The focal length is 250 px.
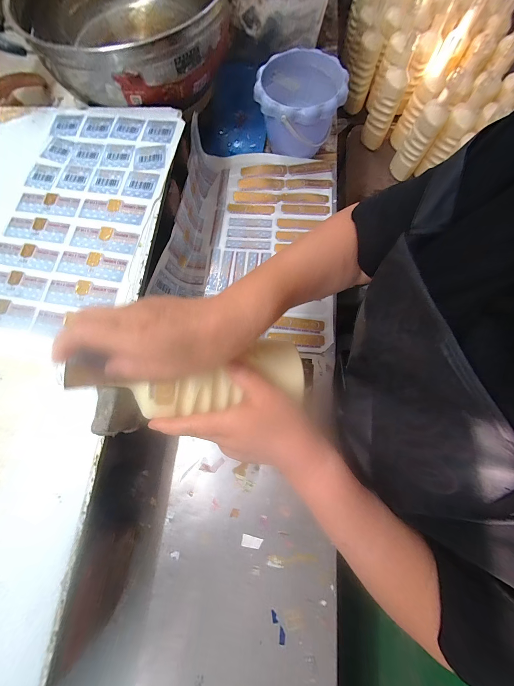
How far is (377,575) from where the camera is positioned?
0.780ft

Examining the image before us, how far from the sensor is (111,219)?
1.137ft

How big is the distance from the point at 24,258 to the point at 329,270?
0.403 meters

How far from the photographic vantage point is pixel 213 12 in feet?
1.152

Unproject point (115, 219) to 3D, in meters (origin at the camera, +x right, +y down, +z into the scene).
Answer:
(-0.194, -0.169, 0.346)

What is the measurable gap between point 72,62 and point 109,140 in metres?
0.090

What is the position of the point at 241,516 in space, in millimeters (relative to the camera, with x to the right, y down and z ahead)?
(-22, 249, 362)

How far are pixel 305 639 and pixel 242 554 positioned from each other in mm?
122

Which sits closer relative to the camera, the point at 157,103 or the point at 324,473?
the point at 324,473

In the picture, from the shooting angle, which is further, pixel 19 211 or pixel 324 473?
pixel 19 211

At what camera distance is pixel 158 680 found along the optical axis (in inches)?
12.57

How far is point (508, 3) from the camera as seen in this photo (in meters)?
0.720

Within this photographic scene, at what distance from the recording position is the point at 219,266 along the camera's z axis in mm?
467

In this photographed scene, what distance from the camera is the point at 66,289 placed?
32.5 cm

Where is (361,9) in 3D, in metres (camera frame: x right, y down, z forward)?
(0.376, -1.200, 0.907)

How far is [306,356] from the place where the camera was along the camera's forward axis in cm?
41.7

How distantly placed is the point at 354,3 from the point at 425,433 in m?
1.598

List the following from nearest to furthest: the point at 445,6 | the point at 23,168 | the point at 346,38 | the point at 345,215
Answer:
the point at 345,215 → the point at 23,168 → the point at 445,6 → the point at 346,38

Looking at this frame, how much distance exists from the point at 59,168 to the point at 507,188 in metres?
0.532

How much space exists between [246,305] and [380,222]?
17.8cm

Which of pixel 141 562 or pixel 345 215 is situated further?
pixel 141 562

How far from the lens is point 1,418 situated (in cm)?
29.3

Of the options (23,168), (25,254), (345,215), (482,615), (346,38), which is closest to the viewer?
(482,615)
